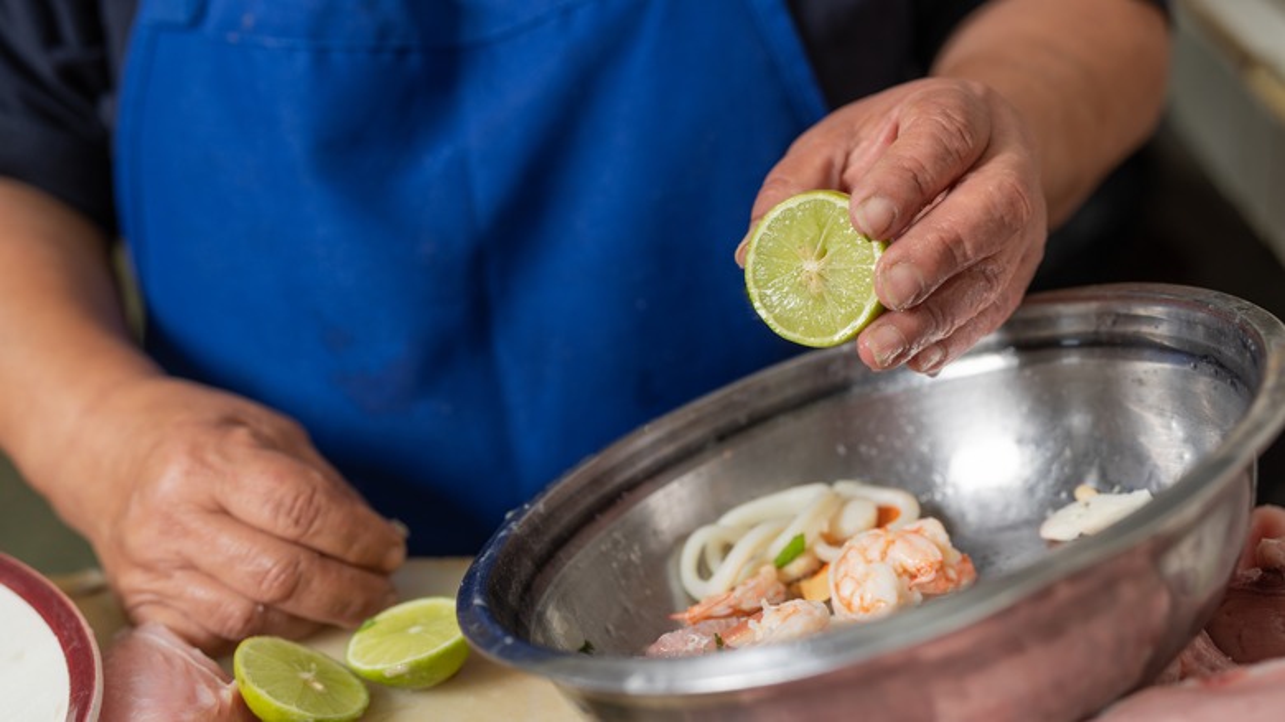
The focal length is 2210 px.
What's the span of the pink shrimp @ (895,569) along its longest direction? 4.6 centimeters
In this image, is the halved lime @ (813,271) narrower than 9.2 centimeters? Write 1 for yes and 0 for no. 1
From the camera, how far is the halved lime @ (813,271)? 75.3 centimeters
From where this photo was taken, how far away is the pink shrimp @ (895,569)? 73.2 centimeters
